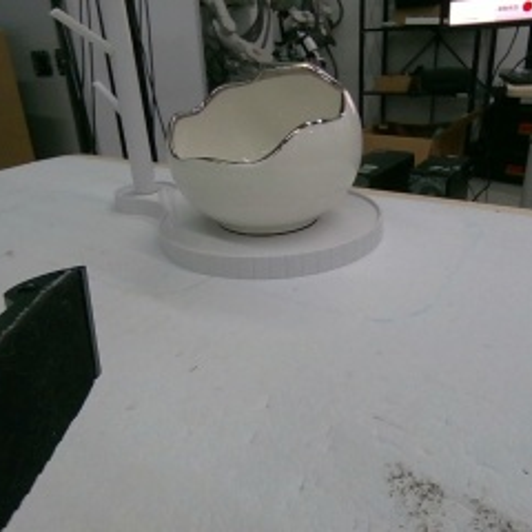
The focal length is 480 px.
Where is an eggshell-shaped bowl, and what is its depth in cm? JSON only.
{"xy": [236, 147], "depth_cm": 36.6}
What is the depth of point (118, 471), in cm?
16.8
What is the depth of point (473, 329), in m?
0.234
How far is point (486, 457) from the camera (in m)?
0.163
